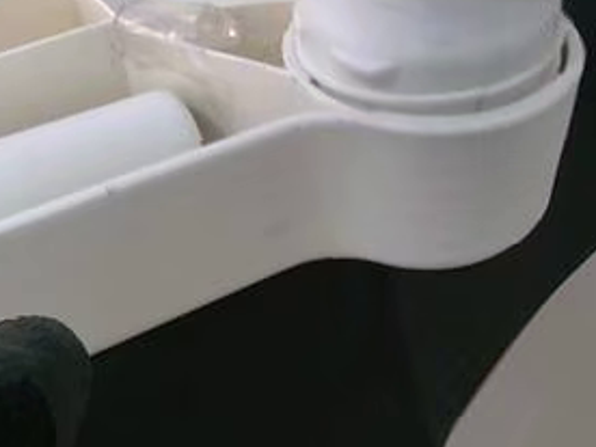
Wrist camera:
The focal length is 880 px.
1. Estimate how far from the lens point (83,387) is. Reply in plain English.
It's about 0.103 metres away.
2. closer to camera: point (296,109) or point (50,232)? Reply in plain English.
Point (50,232) is closer to the camera.
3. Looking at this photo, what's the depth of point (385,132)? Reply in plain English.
It's about 0.165 metres away.
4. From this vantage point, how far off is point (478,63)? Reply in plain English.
The camera is 0.161 metres from point (478,63).
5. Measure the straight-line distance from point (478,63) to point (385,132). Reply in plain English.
Close to 0.021 metres.
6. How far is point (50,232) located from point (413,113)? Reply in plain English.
Just about 0.067 metres.
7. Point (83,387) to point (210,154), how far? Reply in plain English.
Roughly 0.065 metres.
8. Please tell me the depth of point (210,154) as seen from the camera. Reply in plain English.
Depth: 0.158 metres.
